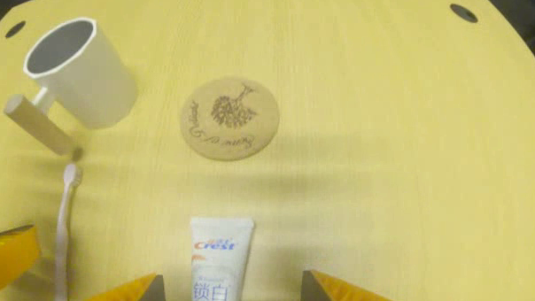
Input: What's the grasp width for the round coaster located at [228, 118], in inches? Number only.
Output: 3.9
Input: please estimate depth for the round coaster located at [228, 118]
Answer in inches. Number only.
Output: 11.1
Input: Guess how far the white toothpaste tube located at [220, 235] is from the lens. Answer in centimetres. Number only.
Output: 23.1
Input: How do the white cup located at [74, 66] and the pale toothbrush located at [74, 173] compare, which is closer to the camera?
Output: white cup
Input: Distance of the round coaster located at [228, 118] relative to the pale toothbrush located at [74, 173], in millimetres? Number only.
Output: 173
